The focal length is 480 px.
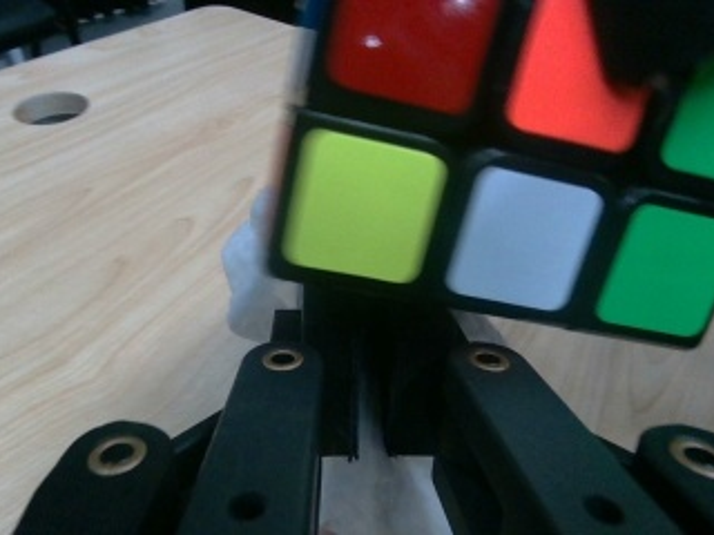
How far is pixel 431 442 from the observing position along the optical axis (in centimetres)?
9.7

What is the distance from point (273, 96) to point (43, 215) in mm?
186

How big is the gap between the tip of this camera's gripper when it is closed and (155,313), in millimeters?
129

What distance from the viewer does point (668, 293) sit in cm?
5.2

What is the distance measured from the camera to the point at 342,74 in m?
0.040

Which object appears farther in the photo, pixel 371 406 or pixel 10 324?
pixel 10 324

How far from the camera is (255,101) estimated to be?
0.353 meters

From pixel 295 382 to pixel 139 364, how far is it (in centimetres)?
13.6

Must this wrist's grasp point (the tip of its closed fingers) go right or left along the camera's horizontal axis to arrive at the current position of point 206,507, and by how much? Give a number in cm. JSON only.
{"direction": "left", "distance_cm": 1.7}

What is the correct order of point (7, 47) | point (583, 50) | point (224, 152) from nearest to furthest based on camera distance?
1. point (583, 50)
2. point (224, 152)
3. point (7, 47)

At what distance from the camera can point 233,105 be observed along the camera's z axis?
34.4cm

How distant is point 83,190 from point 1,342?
0.105 metres

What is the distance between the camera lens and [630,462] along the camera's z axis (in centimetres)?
7.5

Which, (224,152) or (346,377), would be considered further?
(224,152)

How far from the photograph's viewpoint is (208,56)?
400mm

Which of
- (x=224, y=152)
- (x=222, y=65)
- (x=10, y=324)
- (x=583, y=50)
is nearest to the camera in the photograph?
(x=583, y=50)

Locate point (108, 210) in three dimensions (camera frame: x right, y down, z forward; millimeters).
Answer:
(-135, -31, 250)

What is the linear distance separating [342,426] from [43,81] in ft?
1.269

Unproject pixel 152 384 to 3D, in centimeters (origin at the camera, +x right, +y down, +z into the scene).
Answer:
(-8.0, 4.6, 18.1)

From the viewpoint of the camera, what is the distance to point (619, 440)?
7.55 inches

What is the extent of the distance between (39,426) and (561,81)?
0.193 metres

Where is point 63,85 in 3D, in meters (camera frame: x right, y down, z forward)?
(-0.222, -0.138, 0.343)

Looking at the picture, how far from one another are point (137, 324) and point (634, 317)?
0.194m

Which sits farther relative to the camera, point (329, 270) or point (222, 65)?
point (222, 65)

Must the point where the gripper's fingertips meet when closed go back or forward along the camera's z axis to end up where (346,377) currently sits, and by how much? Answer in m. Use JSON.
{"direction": "back", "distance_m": 0.022}

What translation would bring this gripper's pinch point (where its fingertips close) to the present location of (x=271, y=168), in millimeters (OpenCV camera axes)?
(-52, -67, 178)

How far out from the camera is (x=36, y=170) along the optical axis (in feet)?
0.875
